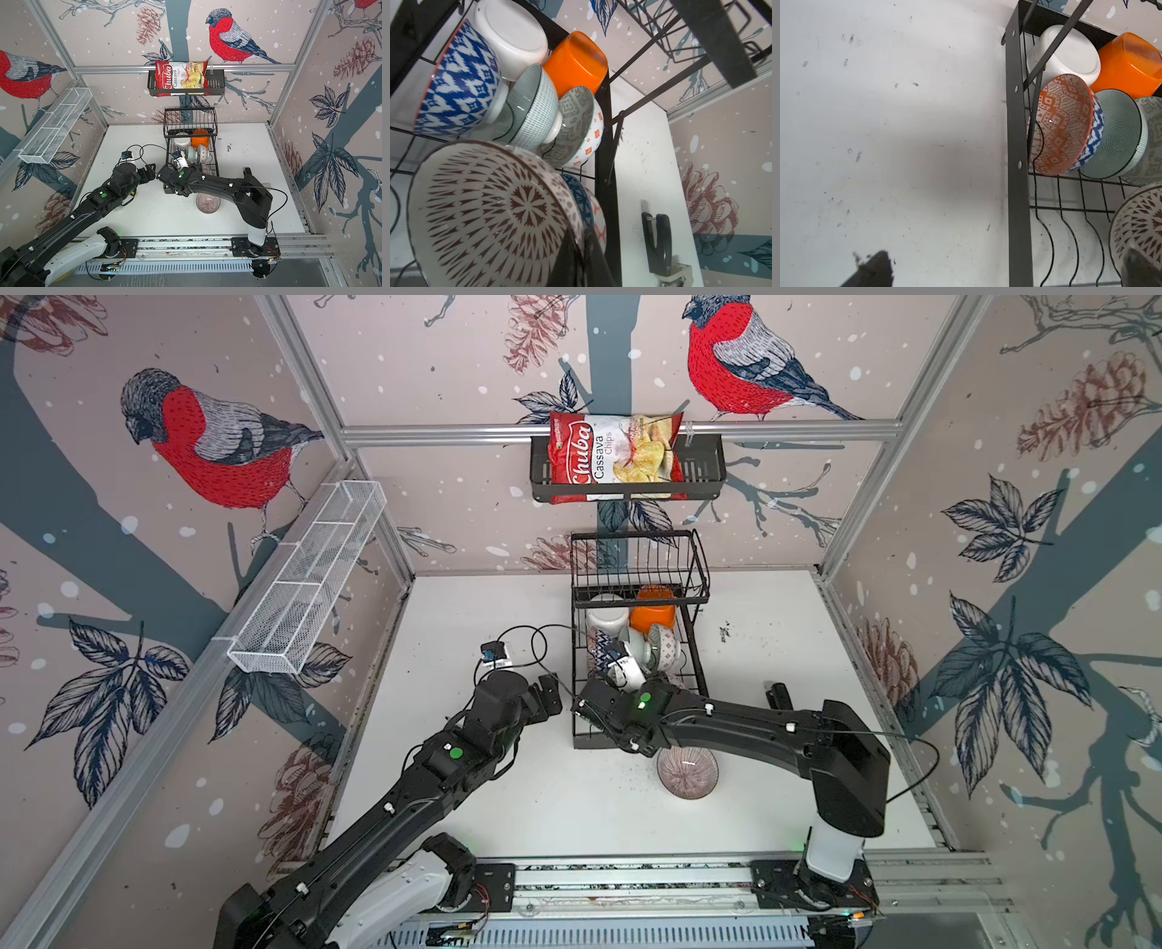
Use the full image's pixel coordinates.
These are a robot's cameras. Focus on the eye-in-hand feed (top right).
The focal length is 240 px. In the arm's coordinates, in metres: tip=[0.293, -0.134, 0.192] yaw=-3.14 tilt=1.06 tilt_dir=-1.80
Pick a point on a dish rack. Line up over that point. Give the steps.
Dish rack: pixel (1017, 154)
Where the gripper would land: (932, 274)
Error right in the picture ≈ 0.068 m
Error up in the picture ≈ 0.107 m
Picture right, in the arm's axes = (cos(yaw), sin(yaw)) = (cos(-3.14), sin(-3.14)) = (-1.000, -0.002)
Picture up, in the arm's axes = (-sin(yaw), cos(yaw)) = (0.002, -1.000)
Move = error right × picture right + error up × picture up = 0.068 × (-1.000, -0.002) + 0.107 × (0.002, -1.000) = (-0.068, -0.107) m
Goal = tip + move = (0.293, -0.134) + (-0.068, -0.107) = (0.225, -0.241) m
Length of the move = √((-0.068)² + (-0.107)²) = 0.127 m
Lined up before moving (within 0.02 m)? 0.127 ≥ 0.02, so no
